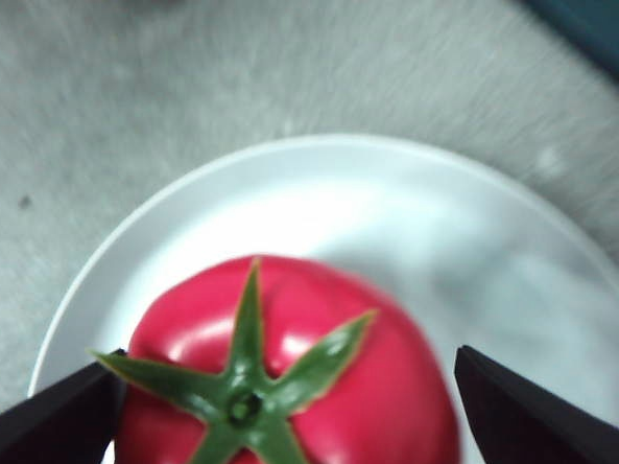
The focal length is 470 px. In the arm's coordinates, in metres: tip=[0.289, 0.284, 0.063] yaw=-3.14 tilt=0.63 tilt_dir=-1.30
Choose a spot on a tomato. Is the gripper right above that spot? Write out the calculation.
Tomato: pixel (285, 397)
Where the gripper would land: (297, 362)
Offset right in the image ≈ 0.004 m
Offset up in the image ≈ -0.007 m
Image right, in the arm's axes = (cos(yaw), sin(yaw)) = (cos(-3.14), sin(-3.14)) = (-1.000, -0.002)
Image up, in the arm's axes = (-sin(yaw), cos(yaw)) = (0.002, -1.000)
Move = offset right × image right + offset up × image up = 0.004 × (-1.000, -0.002) + (-0.007) × (0.002, -1.000) = (-0.004, 0.007) m
Goal = tip + move = (0.289, 0.284) + (-0.004, 0.007) = (0.285, 0.291) m
Length of the move = √((-0.004)² + 0.007²) = 0.008 m
Lined up (within 0.02 m)? 0.008 < 0.02, so yes
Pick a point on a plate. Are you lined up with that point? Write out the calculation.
Plate: pixel (368, 200)
Where the gripper would land: (297, 362)
Offset right in the image ≈ 0.019 m
Offset up in the image ≈ 0.052 m
Image right, in the arm's axes = (cos(yaw), sin(yaw)) = (cos(-3.14), sin(-3.14)) = (-1.000, -0.002)
Image up, in the arm's axes = (-sin(yaw), cos(yaw)) = (0.002, -1.000)
Move = offset right × image right + offset up × image up = 0.019 × (-1.000, -0.002) + 0.052 × (0.002, -1.000) = (-0.019, -0.052) m
Goal = tip + move = (0.289, 0.284) + (-0.019, -0.052) = (0.270, 0.232) m
Length of the move = √((-0.019)² + (-0.052)²) = 0.055 m
Lined up (within 0.02 m)? 0.055 ≥ 0.02, so no
